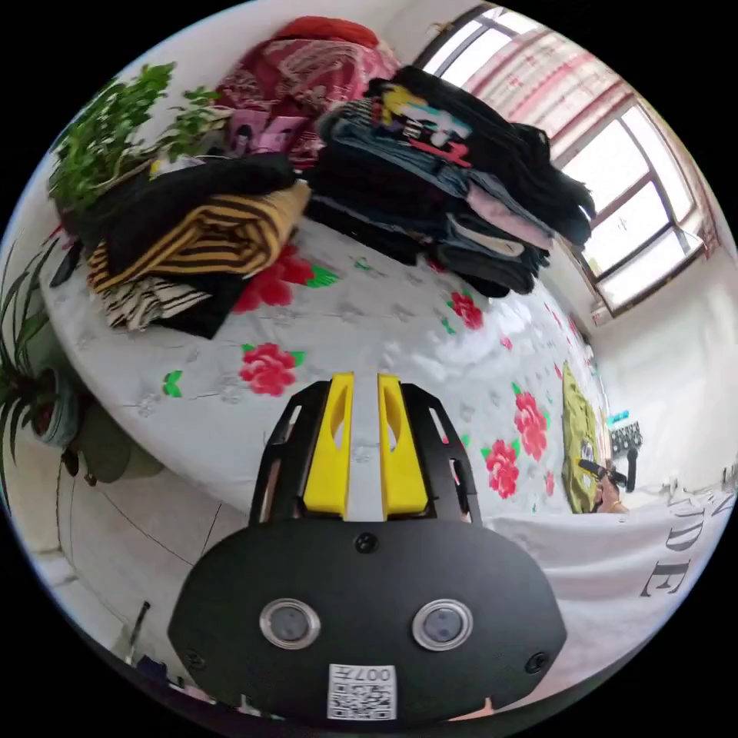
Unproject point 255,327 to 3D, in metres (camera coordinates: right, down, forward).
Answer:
(-0.166, -0.068, 0.281)

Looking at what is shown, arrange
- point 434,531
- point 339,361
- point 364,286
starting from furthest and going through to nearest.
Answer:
point 364,286, point 339,361, point 434,531

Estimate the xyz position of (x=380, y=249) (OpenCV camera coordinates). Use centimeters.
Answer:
(2.4, -30.1, 46.9)

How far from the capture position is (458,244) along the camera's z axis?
503 mm

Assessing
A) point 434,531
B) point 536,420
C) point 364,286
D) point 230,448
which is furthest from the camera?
point 536,420

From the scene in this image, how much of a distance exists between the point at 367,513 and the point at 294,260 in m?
0.43

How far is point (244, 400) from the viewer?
238 millimetres

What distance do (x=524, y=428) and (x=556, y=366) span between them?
1.880 ft

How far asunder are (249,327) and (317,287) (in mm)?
140

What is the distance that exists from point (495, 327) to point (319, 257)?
1.725 feet

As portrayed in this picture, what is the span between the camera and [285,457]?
0.07 meters

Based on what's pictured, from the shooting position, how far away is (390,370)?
350 mm

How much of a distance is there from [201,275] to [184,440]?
0.713ft

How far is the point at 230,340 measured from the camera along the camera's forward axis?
0.26 metres

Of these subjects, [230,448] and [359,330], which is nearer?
[230,448]

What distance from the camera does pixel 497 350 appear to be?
0.53 m

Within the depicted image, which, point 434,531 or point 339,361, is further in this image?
point 339,361

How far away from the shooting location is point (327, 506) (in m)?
0.06

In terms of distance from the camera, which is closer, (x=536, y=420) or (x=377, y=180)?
(x=377, y=180)

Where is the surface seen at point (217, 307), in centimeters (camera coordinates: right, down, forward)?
(-21.3, -9.4, 24.8)

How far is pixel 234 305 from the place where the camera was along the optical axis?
0.28 m

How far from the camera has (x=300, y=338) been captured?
0.30 meters

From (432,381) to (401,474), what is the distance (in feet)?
1.07
